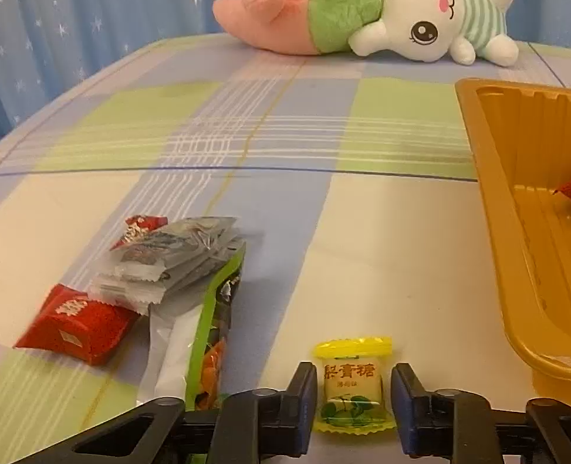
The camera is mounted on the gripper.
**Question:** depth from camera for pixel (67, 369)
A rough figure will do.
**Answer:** That's 0.19 meters.

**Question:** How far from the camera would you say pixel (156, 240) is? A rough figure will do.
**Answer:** I'd estimate 0.21 meters.

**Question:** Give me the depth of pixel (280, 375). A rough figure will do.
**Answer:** Looks like 0.18 meters.

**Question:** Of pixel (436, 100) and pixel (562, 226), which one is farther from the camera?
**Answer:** Pixel (436, 100) is further.

